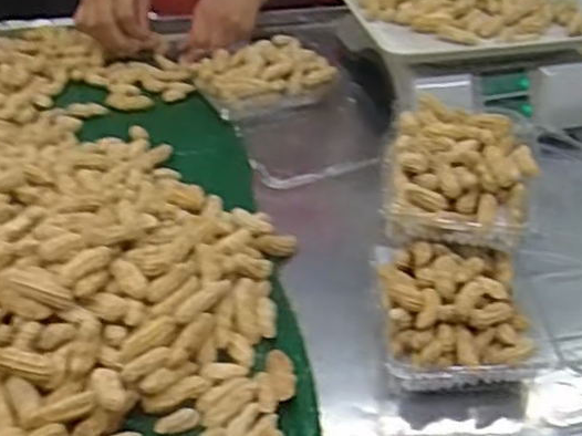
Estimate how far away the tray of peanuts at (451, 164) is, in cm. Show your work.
Opposite edges: (433, 98), (433, 240)
True size ≈ 12.6 cm
Size in the image = 240 - 98 = 142 px
Focal length ≈ 760 px
Depth = focal length · true size / size in the image = 760 · 12.6 / 142 = 67.4 cm
